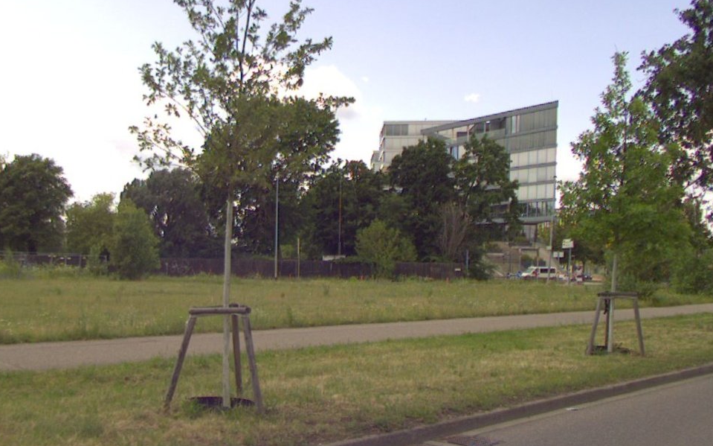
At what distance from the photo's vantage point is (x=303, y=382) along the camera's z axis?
9527mm

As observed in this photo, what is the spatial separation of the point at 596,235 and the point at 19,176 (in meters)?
67.8

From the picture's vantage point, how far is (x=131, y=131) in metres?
7.21

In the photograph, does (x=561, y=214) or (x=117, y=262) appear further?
(x=117, y=262)

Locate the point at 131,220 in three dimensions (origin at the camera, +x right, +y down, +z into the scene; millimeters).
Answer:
(-15638, -257, 49923)

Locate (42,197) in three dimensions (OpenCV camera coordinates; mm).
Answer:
(-32693, -2777, 73410)

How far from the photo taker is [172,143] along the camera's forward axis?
6909mm

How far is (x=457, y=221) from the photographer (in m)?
79.9

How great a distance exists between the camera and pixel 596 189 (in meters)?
14.1

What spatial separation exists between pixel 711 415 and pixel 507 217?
73.9 meters

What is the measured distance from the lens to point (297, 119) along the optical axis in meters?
7.27

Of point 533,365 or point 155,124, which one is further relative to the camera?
point 533,365

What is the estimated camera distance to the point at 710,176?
80.7 feet

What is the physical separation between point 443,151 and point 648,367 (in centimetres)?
7240

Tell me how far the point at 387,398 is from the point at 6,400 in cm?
414

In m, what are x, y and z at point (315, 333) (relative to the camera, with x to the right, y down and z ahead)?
(-0.91, 2.29, 15.97)

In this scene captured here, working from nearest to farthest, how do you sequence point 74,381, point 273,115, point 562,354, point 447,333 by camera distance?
point 273,115
point 74,381
point 562,354
point 447,333

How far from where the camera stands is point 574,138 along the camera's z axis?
14.6 m

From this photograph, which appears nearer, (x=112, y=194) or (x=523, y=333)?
(x=523, y=333)

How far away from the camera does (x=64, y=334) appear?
12.7m

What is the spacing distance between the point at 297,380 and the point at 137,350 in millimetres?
3632

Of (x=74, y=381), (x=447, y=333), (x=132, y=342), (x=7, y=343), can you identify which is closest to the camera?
(x=74, y=381)

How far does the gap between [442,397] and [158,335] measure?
7.59 meters
